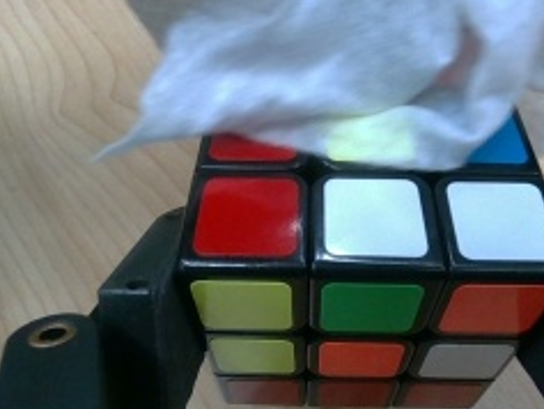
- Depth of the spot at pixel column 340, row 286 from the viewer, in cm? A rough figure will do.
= 6
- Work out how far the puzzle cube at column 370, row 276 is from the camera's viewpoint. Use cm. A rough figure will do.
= 6
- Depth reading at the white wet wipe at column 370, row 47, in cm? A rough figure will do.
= 7
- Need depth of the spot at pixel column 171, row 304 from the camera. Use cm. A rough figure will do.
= 6
